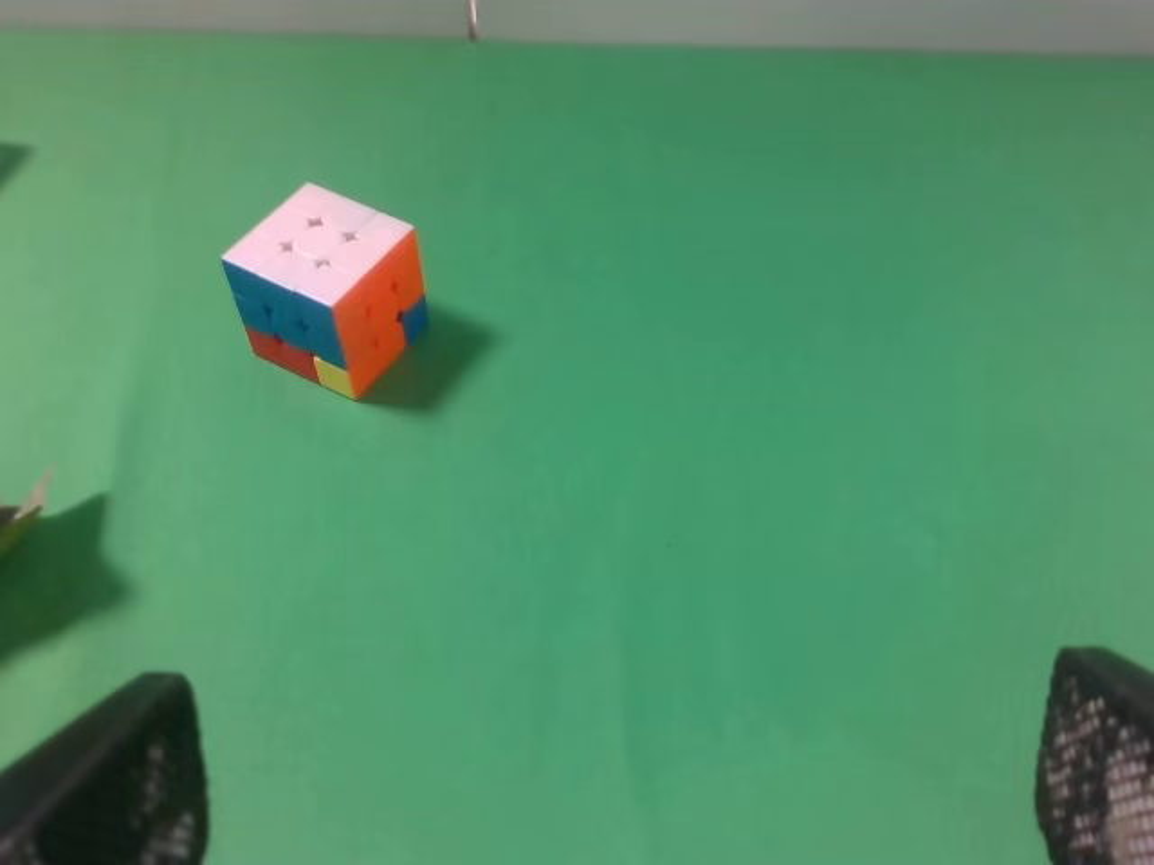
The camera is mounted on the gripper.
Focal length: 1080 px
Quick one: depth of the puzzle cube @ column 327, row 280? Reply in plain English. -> Looks like 17.0 inches.
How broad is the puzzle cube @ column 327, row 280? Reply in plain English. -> Something like 3.4 inches.
